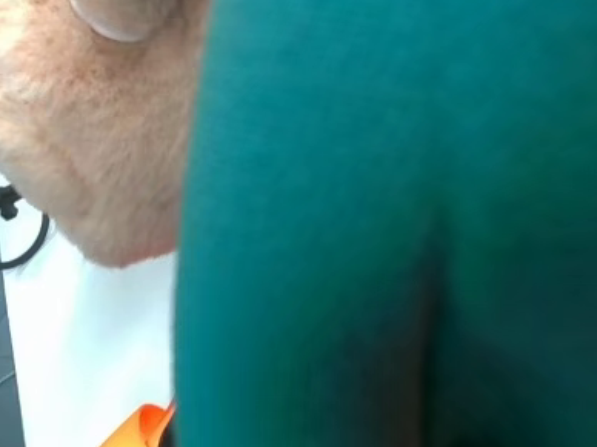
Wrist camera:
Input: I'm checking: the surface at (50, 31) further than 0.2 m from the camera?
Output: no
Input: How far is the surface at (146, 40) from where the picture was taken?
Output: 0.090 m
Input: From where this photo was taken, how far away is the surface at (19, 49)?
Output: 0.090 m
Input: how about the surface at (59, 40), is it farther than 0.04 m from the camera
Output: yes
Input: How far off is the surface at (299, 166) from whoever took this picture?
Output: 0.052 m
Input: Estimate the camera's range to the surface at (153, 34).
Output: 0.090 m
Input: What's the z-distance of the surface at (60, 289) from the camera?
Output: 0.350 m
Input: distance from the surface at (153, 34) to the surface at (50, 31)?
Output: 0.016 m
